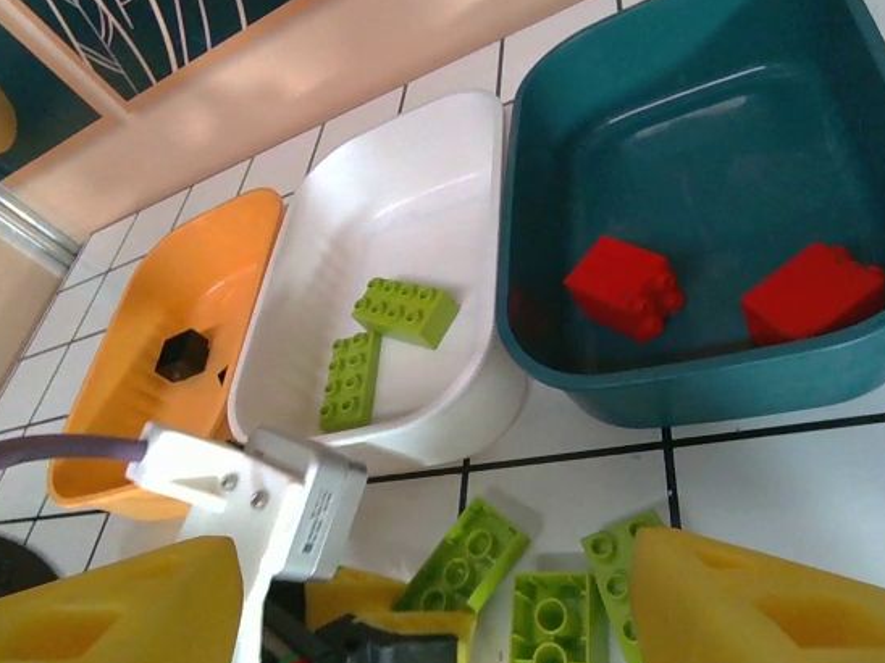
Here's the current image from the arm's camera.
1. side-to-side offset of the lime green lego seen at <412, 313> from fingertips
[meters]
0.006 meters to the left
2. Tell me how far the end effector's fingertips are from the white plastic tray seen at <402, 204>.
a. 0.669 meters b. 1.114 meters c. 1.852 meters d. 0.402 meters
d
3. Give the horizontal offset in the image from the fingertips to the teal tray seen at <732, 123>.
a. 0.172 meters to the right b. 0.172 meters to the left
a
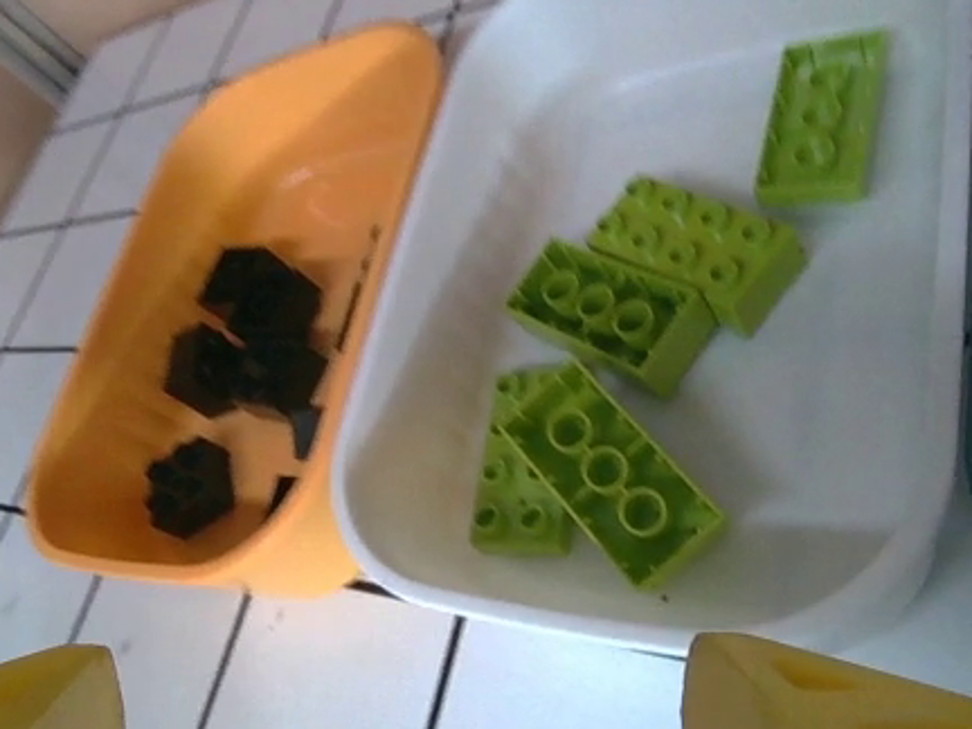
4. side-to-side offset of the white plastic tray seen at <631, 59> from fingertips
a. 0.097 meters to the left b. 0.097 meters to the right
b
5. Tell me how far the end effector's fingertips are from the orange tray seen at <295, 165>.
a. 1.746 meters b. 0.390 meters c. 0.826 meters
b
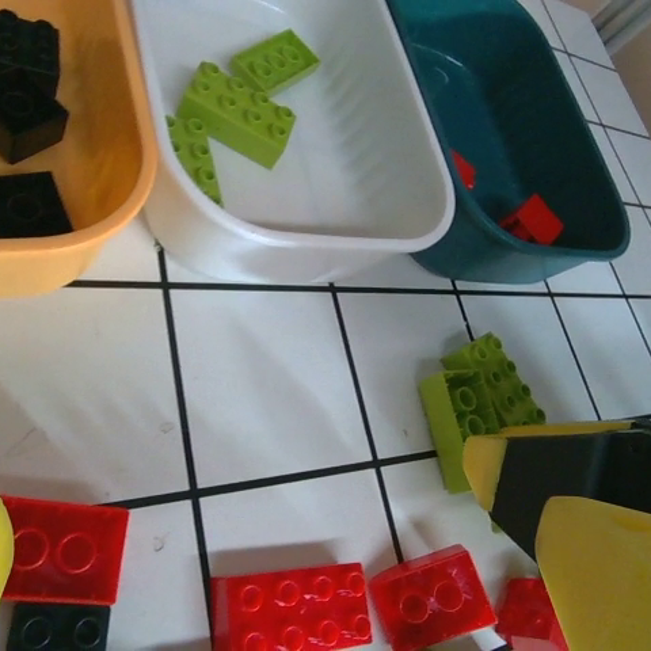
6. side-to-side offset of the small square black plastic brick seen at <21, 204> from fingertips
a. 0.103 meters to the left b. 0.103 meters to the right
a
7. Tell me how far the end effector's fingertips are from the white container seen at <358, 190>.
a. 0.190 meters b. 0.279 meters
b
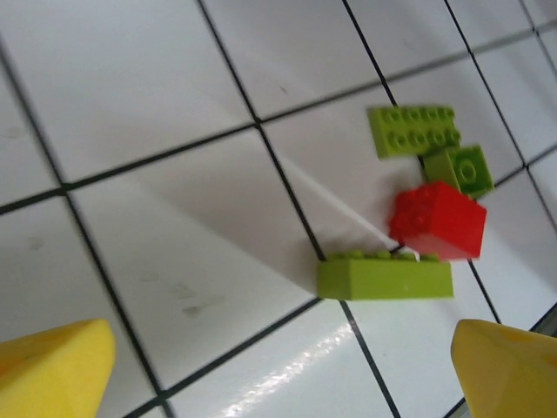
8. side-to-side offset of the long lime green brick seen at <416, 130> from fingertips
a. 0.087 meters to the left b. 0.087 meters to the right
b
